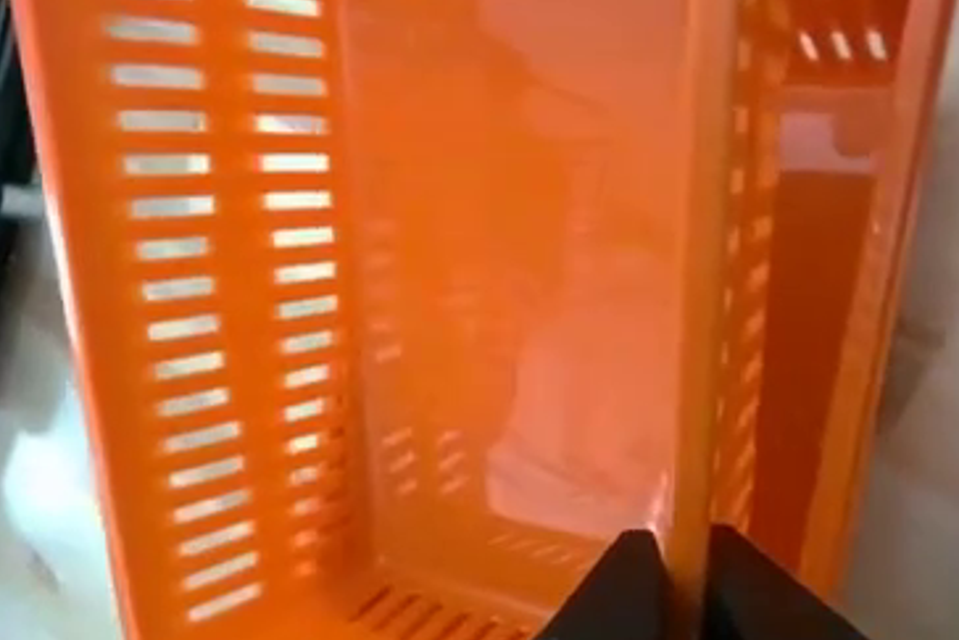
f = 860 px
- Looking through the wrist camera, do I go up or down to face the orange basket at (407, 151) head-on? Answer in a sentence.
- Pointing the TCP at the orange basket at (407, 151) means moving it in the image up.
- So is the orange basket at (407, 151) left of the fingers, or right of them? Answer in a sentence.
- For alignment with the orange basket at (407, 151), the direction of travel is left.
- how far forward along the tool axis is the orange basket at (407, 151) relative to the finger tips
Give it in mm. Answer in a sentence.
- The forward distance from the fingertips along the gripper's pointing direction to the orange basket at (407, 151) is 92mm.
